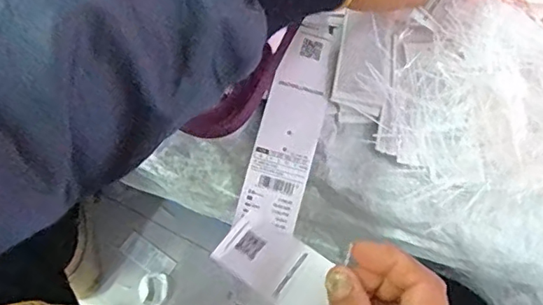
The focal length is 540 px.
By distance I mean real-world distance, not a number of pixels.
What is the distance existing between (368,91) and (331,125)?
0.037 m

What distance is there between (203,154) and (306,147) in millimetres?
104

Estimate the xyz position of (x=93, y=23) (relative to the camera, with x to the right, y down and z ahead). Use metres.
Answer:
(-0.074, -0.054, 0.227)

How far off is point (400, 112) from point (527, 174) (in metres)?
0.095

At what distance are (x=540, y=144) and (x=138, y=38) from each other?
0.271 metres

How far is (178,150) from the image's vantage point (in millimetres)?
479

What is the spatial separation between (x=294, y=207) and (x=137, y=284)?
569 millimetres

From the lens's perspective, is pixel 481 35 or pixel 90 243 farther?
pixel 90 243

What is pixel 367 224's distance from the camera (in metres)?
0.426

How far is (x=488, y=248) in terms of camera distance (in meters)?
0.390

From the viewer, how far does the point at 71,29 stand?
223mm

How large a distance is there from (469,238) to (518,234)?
34mm

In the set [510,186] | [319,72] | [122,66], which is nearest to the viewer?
[122,66]

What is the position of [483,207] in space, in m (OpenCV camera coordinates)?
(0.151, 0.039, 0.385)

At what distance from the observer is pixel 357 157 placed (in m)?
0.401

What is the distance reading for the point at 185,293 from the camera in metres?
0.889

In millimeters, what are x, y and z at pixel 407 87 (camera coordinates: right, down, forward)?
(100, -48, 400)

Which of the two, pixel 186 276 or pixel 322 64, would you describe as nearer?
pixel 322 64

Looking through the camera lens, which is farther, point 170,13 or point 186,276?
point 186,276

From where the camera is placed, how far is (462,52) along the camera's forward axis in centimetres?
39.0

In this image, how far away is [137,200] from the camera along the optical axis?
3.030ft

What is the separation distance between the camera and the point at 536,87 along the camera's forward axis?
0.372 metres

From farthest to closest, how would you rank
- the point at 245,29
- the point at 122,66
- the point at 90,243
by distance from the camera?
the point at 90,243, the point at 245,29, the point at 122,66
